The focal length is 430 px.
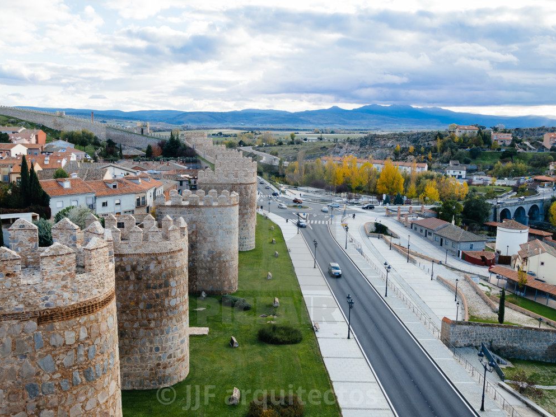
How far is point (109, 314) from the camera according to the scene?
29.6 ft

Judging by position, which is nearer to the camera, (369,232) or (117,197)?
(117,197)

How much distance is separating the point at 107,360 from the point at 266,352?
39.7ft

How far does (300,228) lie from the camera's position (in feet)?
174

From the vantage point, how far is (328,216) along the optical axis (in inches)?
2553

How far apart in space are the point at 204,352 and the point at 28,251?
11.4 meters

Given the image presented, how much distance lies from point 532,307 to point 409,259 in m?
11.5

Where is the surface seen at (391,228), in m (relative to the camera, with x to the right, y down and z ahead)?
(15.52, 2.76, 59.57)

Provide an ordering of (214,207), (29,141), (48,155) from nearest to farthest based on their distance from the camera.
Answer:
(214,207) → (48,155) → (29,141)

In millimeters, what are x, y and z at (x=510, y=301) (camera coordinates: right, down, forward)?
(19085, 7645, 36062)

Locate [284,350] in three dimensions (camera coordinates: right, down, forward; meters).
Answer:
(0.31, 6.78, 20.64)

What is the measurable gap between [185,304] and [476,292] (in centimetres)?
2924

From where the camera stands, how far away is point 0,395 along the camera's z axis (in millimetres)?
7633

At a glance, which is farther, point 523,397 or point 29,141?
point 29,141

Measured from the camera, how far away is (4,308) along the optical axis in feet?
24.6

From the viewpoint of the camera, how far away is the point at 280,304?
86.2ft

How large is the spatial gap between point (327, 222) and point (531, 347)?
32.9m

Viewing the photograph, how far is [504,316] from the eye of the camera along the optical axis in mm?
31661

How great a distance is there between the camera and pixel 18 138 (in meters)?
68.3

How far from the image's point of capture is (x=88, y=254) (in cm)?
843

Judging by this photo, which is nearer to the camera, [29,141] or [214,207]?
[214,207]

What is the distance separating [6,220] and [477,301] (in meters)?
37.1

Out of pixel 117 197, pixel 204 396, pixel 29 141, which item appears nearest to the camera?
pixel 204 396
